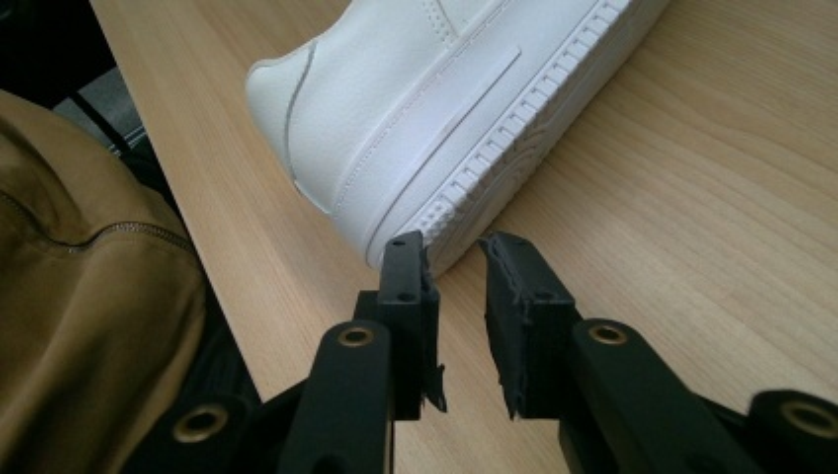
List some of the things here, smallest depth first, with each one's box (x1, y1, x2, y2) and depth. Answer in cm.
- white leather sneaker: [247, 0, 668, 275], 13.0 cm
- brown jacket: [0, 91, 204, 472], 25.4 cm

